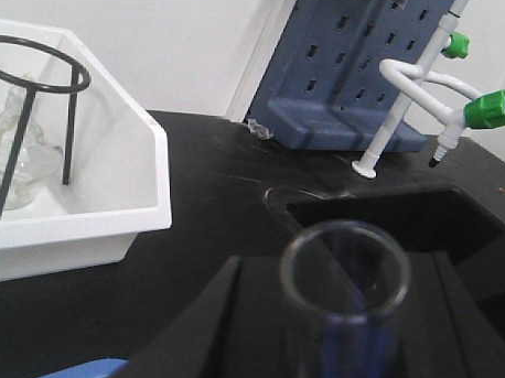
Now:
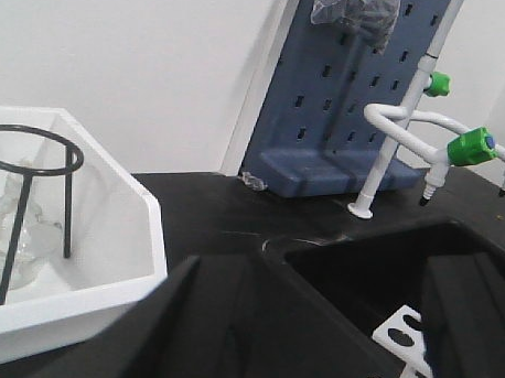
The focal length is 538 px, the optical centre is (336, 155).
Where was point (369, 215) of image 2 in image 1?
[373, 175]
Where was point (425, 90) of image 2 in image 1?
[443, 51]
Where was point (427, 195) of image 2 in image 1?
[437, 156]
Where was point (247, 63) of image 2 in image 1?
[262, 5]
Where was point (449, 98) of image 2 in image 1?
[466, 62]
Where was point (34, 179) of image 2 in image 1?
[37, 95]
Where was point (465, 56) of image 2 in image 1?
[484, 23]
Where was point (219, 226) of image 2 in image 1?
[223, 170]
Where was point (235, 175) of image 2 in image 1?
[240, 122]
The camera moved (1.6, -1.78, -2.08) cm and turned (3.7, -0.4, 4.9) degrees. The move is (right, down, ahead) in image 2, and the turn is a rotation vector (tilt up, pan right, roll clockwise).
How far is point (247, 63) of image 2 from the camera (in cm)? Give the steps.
Match in image 1: (262, 5)
Lens distortion: small
With the camera's turn undone = (262, 5) rotated by (-3.7, 0.4, -4.9) degrees = (256, 48)
Shift in y = 48 − 63 = -15 px
Pixels from centre = 48 − 155 = -107 px
Depth = (focal length × move down − pixels from centre × move ahead) / shift = (538 × (-1.78) − (-107) × (-2.08)) / (-15) = (-957.64 − 222.56) / (-15) = -1180.2 / (-15) = 78.7 cm
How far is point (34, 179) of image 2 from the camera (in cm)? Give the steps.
Match in image 1: (37, 95)
Lens distortion: small
With the camera's turn undone = (37, 95) rotated by (-3.7, 0.4, -4.9) degrees = (40, 155)
Shift in y = 155 − 179 = -24 px
Pixels from centre = 155 − 155 = 0 px
Depth = (focal length × move down − pixels from centre × move ahead) / shift = (538 × (-1.78) − 0 × (-2.08)) / (-24) = (-957.64 − 0) / (-24) = -957.64 / (-24) = 39.9 cm
